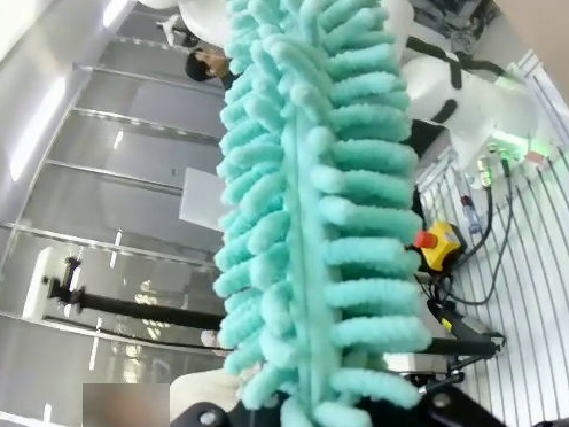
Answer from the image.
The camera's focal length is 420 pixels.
pixel <257, 409>/pixel <44, 167> closer to camera: pixel <257, 409>
pixel <285, 378> z-depth (mm): 94
more remote of pixel <57, 54> and pixel <377, 254>: pixel <57, 54>
deeper object, pixel <433, 242> vs pixel <328, 414>: pixel <433, 242>
distance between pixel <57, 54> and pixel <44, 167> (mm): 923
